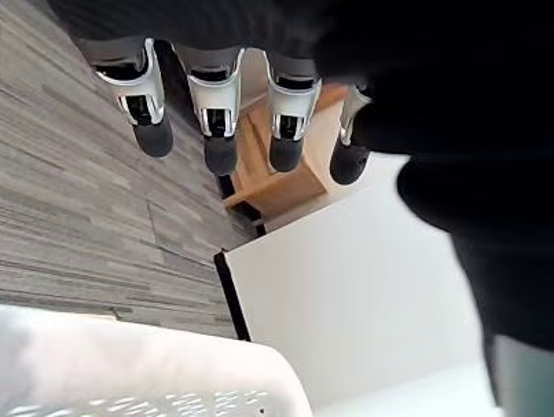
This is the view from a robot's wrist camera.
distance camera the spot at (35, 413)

I'd estimate 0.079 m.

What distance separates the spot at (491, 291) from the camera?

0.062 m or so.

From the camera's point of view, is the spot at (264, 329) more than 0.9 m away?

yep

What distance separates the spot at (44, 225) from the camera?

It's about 0.869 m away.

